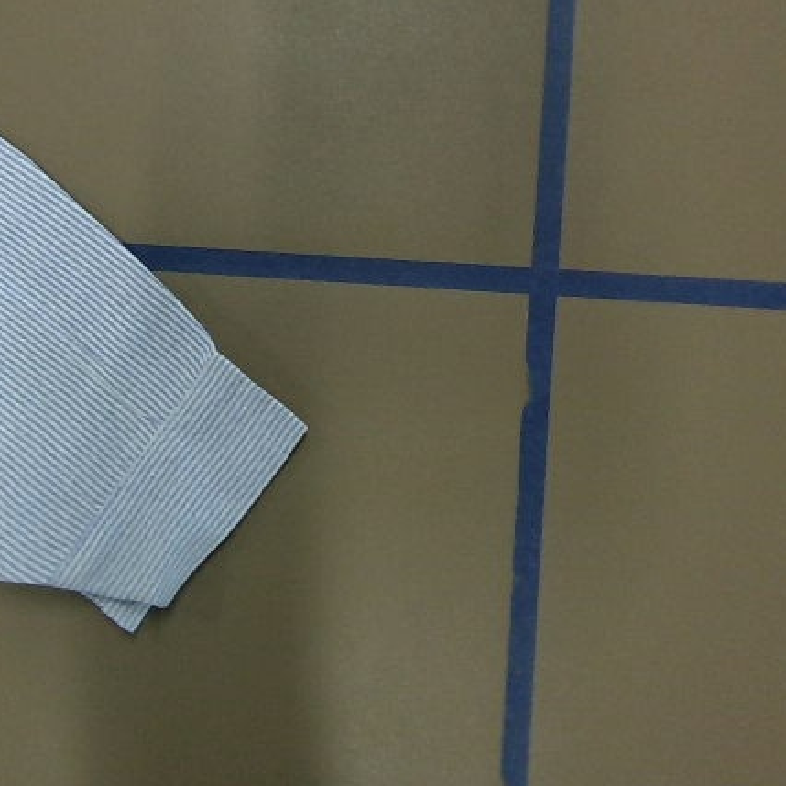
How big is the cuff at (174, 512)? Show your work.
Physical span: about 9.4 cm
Endpoints: (114, 598), (261, 390)
Span in the image = sqrt((261 - 114)^2 + (598 - 390)^2) = 255 px
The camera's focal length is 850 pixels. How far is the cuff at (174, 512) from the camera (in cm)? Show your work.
Distance = focal length * physical span / span in the image = 850 * 9.4 / 255 = 31.3 cm
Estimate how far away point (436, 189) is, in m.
0.316
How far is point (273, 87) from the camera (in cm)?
32.2
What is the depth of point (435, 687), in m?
0.310
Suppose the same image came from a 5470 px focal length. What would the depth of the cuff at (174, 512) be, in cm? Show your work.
Distance = focal length * physical span / span in the image = 5470 * 9.4 / 255 = 201.6 cm
